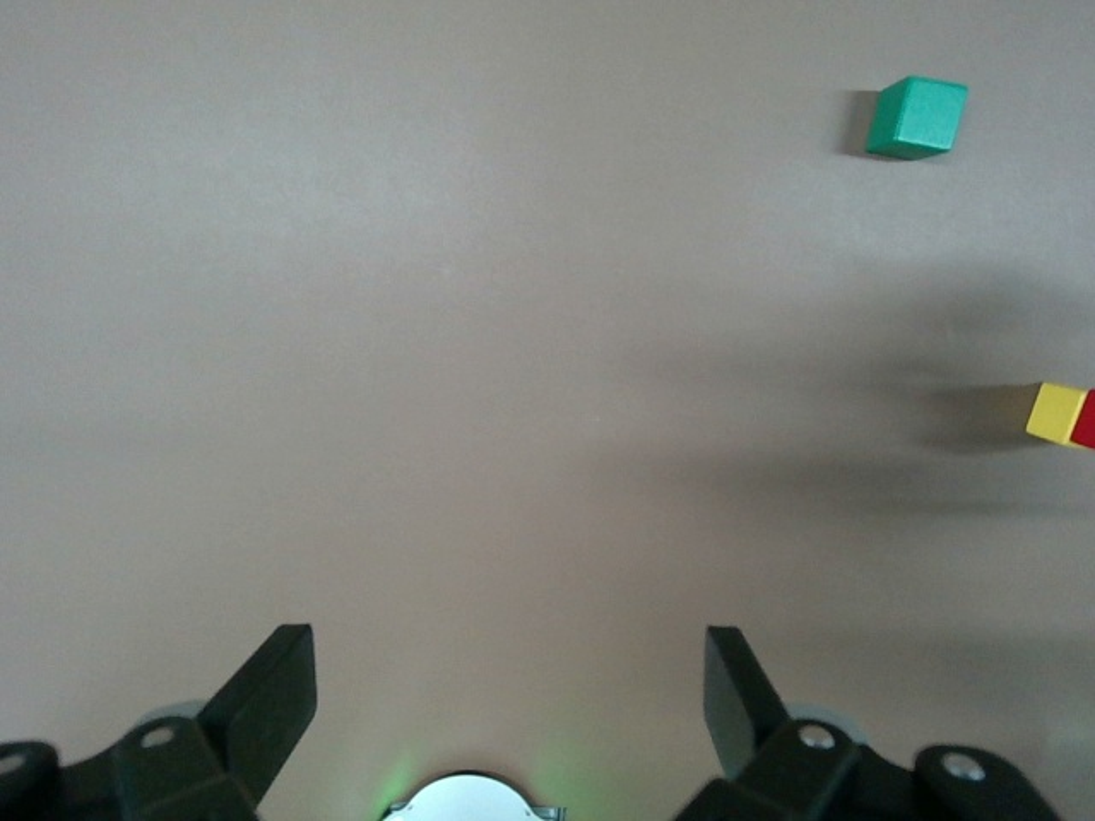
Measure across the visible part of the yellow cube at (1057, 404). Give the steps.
Actual span ≈ 5.2 cm
Opposite edges: (1050, 440), (1062, 385)
Apparent span = √((1062 − 1050)² + (440 − 385)²) = 56 px
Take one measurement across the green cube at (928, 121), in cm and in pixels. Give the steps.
Actual span ≈ 6.2 cm
Opposite edges: (877, 111), (957, 127)
Apparent span = √((957 − 877)² + (127 − 111)²) = 82 px
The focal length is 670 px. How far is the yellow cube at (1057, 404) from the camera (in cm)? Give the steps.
Distance = focal length × actual span / apparent span = 670 × 5.2 / 56 = 62.2 cm
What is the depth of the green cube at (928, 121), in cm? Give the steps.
Distance = focal length × actual span / apparent span = 670 × 6.2 / 82 = 50.7 cm
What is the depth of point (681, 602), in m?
0.668
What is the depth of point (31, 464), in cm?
63.0
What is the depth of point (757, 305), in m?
0.600
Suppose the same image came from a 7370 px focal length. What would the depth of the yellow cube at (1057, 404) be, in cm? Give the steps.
Distance = focal length × actual span / apparent span = 7370 × 5.2 / 56 = 684.4 cm
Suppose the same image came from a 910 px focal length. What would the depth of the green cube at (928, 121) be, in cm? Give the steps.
Distance = focal length × actual span / apparent span = 910 × 6.2 / 82 = 68.8 cm
